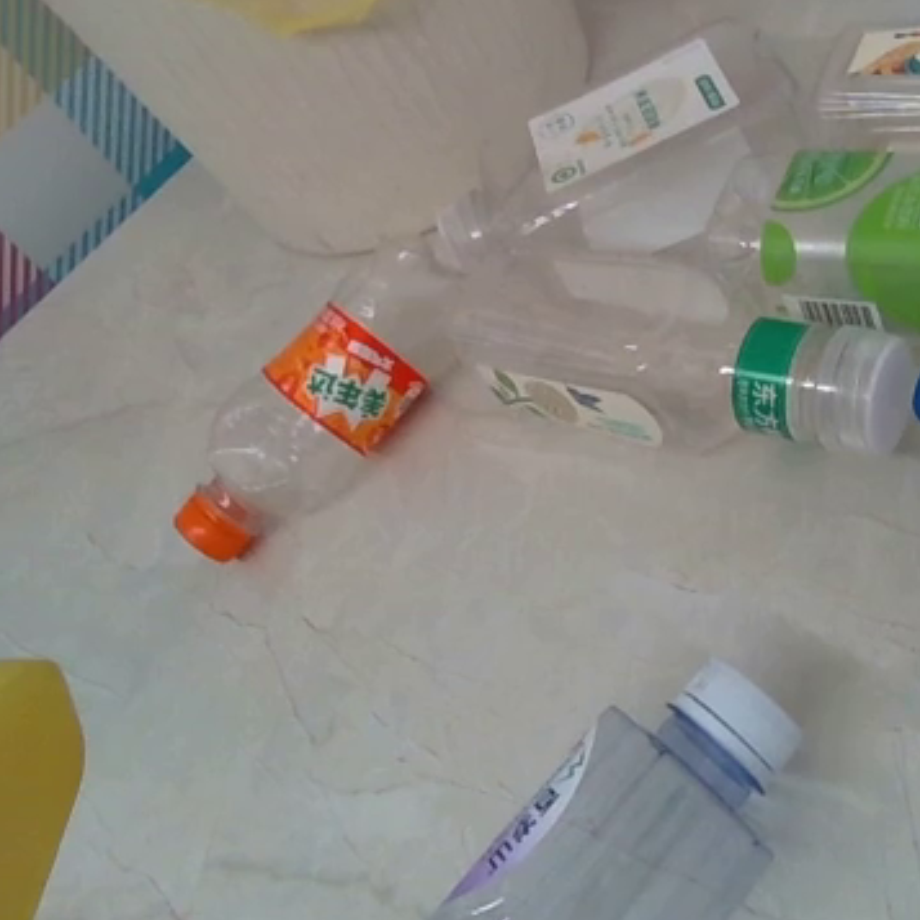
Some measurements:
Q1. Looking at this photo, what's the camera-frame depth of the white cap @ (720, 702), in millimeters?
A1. 262 mm

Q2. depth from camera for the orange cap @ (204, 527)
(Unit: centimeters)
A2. 41.1 cm

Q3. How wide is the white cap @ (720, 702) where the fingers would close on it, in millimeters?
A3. 18 mm

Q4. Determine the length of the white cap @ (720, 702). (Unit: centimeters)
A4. 3.0 cm

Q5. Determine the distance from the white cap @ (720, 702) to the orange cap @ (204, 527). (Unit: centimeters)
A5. 24.0 cm

